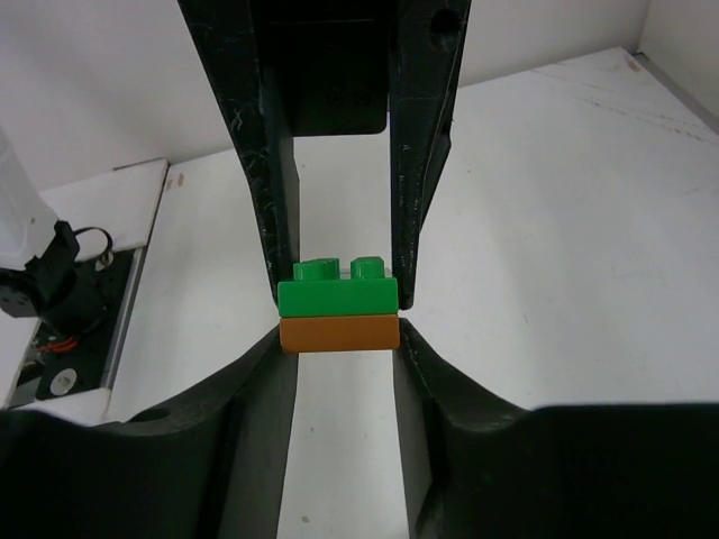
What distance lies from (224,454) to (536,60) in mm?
719

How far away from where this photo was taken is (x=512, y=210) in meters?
0.487

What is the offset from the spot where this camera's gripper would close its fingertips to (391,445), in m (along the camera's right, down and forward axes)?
(0.030, 0.123, 0.215)

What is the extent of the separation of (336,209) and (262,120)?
16.94 inches

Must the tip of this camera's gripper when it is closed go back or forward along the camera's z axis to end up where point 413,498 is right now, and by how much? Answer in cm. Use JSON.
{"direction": "back", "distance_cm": 5.6}

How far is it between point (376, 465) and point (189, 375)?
0.216m

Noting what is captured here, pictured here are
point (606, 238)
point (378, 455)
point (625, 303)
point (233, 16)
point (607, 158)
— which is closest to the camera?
point (233, 16)

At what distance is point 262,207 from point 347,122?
0.065m

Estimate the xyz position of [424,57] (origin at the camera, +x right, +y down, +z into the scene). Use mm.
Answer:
(17, -58, 119)

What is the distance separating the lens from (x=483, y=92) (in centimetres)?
63.1

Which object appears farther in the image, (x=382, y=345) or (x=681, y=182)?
(x=681, y=182)

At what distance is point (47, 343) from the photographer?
1.672 ft

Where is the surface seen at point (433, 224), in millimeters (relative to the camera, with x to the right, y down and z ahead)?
(80, -55, 502)

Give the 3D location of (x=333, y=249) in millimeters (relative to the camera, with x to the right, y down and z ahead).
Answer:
(-33, -26, 511)

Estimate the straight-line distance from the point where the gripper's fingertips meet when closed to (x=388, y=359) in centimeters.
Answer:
27.2

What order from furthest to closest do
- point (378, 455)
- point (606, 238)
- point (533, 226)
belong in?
point (533, 226), point (606, 238), point (378, 455)

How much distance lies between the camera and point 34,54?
22.00 inches

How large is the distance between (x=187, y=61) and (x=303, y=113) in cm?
51.6

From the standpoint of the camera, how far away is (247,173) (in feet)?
0.421

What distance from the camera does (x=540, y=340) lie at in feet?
1.278

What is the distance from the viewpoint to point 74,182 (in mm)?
713

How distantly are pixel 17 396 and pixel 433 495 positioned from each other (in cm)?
57.6

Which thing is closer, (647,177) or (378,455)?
(378,455)

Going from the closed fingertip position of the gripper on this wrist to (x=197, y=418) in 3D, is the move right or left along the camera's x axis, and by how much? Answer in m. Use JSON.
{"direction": "left", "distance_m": 0.021}

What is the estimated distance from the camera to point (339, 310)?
0.121 m

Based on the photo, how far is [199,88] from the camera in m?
0.616

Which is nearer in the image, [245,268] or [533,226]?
[533,226]
